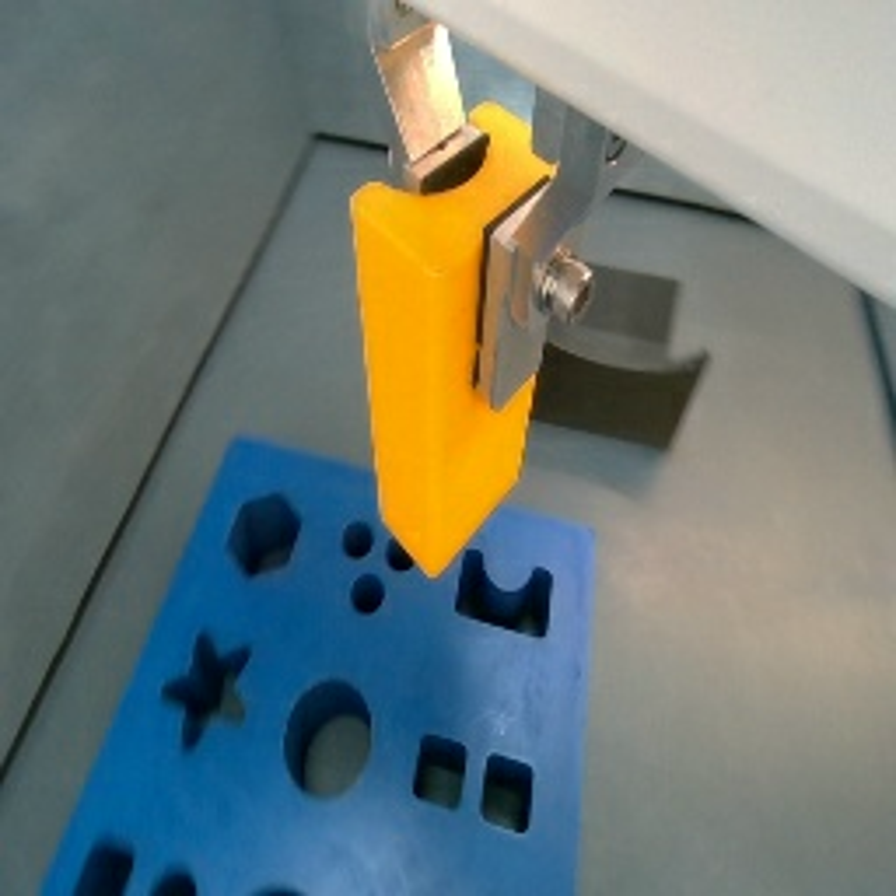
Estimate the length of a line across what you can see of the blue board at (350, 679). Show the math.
Actual size ≈ 23.1 cm
Edge pixels: (137, 667), (584, 694)
Apparent size = √((584 − 137)² + (694 − 667)²) = 448 px
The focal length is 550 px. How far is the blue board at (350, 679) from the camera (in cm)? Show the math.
Distance from the camera = focal length × actual size ÷ apparent size = 550 × 23.1 ÷ 448 = 28.4 cm
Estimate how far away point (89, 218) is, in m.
0.340
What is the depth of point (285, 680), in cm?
28.0
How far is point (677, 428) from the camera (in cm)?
38.9
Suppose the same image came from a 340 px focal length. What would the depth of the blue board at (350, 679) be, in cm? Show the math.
Distance from the camera = focal length × actual size ÷ apparent size = 340 × 23.1 ÷ 448 = 17.5 cm
